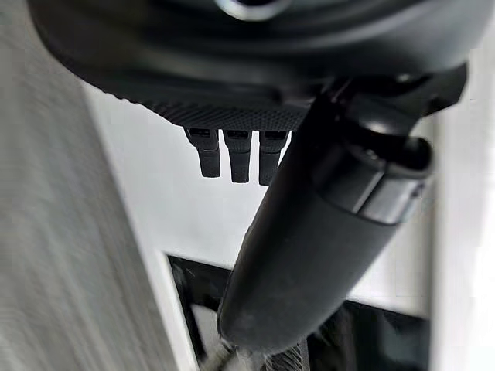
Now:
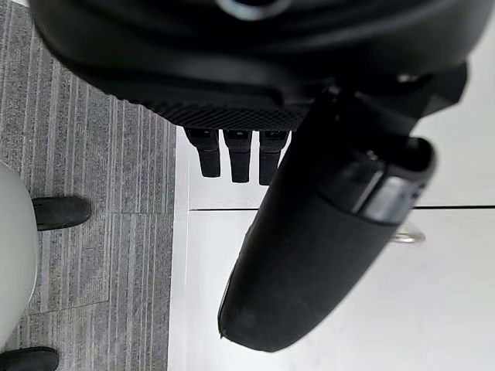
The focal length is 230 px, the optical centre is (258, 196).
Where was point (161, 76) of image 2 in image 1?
on the gripper
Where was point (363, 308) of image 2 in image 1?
hidden
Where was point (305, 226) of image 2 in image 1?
on the gripper
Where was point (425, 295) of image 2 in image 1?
hidden
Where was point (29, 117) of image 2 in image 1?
out of view
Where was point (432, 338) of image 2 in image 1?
hidden
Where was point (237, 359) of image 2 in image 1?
[205, 210]
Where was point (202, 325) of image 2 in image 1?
[168, 202]
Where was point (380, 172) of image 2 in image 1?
on the gripper
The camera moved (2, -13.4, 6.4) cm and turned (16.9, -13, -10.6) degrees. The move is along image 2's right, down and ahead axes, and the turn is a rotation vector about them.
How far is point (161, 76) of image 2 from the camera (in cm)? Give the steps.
In image 1: it moves with the camera, so can't triangulate
Depth by eye: about 4.6 cm
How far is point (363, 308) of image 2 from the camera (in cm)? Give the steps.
In image 1: hidden, so can't triangulate
Depth by eye: about 26.3 cm
